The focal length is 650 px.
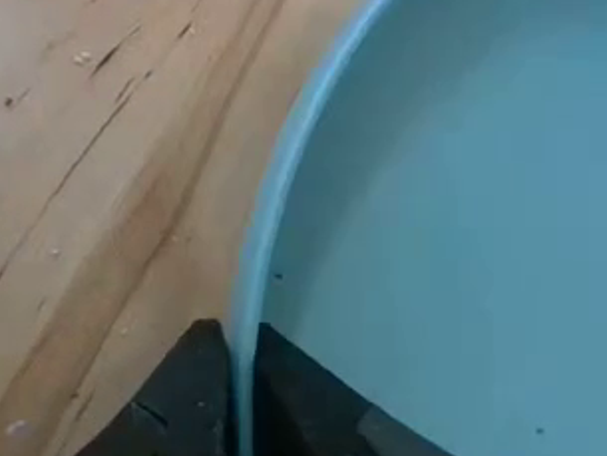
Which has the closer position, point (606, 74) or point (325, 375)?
point (325, 375)

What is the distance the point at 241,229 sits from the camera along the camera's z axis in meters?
0.117

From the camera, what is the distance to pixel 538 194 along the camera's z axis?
0.472 feet

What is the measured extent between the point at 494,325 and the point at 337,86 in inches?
2.47

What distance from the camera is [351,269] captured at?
12.0cm

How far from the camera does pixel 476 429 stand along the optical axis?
14.1 cm

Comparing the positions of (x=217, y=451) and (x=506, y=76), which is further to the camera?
(x=506, y=76)

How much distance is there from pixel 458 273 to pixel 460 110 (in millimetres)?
32

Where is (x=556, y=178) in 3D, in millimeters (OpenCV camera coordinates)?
(51, -10, 146)

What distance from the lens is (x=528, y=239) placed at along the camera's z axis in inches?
5.67

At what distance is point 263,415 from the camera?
8.3 cm

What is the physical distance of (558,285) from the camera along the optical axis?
149mm

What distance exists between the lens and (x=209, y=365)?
85 millimetres

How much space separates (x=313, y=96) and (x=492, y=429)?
0.270ft

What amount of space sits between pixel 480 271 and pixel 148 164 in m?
0.072

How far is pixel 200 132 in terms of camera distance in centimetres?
11.1

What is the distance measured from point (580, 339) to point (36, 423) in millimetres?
117

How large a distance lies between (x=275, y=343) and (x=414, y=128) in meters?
0.052

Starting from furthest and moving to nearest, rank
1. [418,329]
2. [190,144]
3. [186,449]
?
[418,329] → [190,144] → [186,449]

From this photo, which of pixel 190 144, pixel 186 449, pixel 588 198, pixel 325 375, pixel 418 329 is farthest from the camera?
pixel 588 198

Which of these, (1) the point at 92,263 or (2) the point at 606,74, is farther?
(2) the point at 606,74

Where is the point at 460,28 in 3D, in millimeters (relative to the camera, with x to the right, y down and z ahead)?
(28, -36, 126)

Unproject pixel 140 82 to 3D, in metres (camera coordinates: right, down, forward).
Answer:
(-0.027, -0.024, 0.104)
